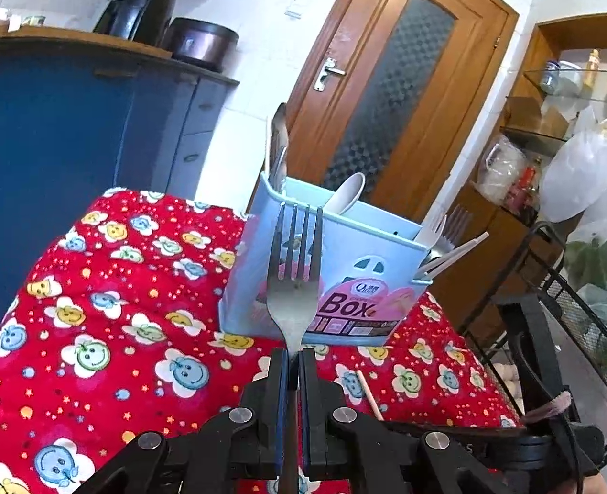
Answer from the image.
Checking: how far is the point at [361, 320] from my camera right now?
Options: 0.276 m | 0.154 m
0.276 m
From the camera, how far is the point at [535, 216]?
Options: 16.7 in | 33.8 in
33.8 in
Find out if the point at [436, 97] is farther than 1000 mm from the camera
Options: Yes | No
Yes
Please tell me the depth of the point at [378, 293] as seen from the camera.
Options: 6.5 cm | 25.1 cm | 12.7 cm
25.1 cm
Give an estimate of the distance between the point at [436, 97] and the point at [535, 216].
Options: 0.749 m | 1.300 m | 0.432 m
0.749 m
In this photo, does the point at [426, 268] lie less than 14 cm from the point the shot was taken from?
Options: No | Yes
No
